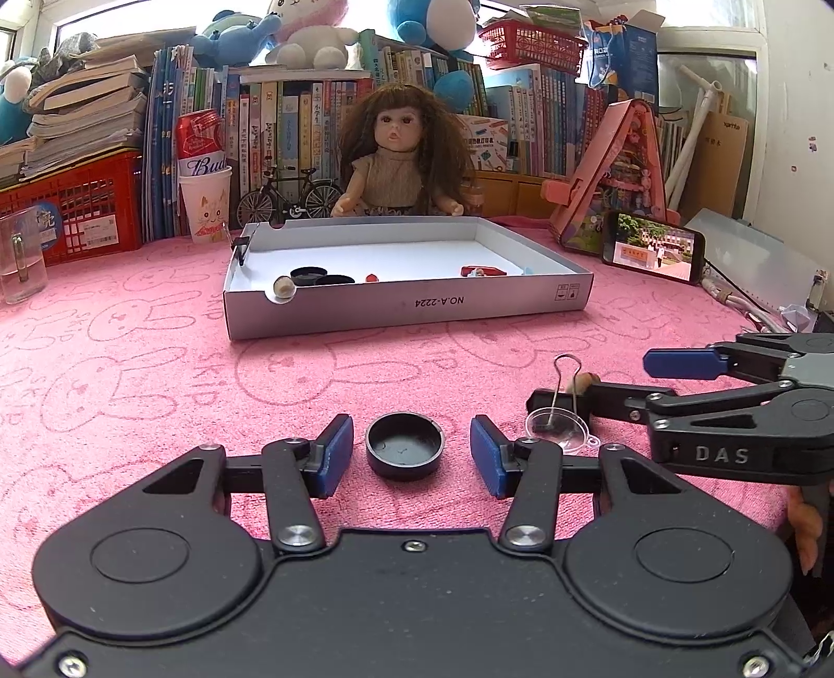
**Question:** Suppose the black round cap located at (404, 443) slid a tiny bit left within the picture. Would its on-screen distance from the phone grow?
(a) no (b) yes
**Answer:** (b)

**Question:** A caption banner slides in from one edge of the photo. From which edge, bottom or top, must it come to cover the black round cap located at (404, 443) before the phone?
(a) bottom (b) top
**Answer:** (a)

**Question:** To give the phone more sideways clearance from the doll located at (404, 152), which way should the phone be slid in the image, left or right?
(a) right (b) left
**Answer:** (a)

